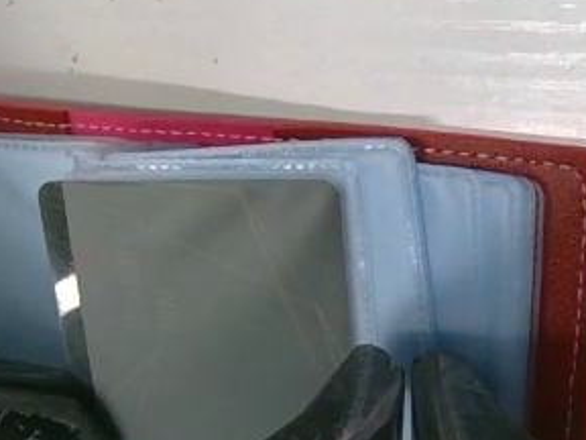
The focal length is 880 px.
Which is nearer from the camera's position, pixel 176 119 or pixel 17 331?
pixel 176 119

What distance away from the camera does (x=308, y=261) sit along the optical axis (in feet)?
0.51

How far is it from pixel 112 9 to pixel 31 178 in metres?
0.04

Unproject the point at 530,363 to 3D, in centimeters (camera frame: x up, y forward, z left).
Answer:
(-2.4, 13.9, -3.9)

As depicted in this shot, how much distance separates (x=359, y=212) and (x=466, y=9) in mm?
37

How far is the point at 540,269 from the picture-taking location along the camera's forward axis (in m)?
0.14

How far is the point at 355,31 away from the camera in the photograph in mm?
148

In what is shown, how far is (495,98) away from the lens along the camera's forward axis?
136 millimetres

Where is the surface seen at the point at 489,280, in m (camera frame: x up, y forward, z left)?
(-0.010, 0.139, -0.032)

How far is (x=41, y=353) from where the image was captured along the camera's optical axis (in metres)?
0.21

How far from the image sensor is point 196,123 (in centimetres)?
17.0

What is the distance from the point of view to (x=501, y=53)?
0.13 metres

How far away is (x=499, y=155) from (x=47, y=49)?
0.336ft

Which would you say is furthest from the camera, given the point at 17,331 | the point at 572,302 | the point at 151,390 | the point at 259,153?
the point at 17,331

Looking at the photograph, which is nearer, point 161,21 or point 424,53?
point 424,53

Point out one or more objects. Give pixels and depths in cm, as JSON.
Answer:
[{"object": "silvery-grey plastic credit card", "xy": [198, 308], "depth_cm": 17.3}]

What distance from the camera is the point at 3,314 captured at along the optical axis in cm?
21.1
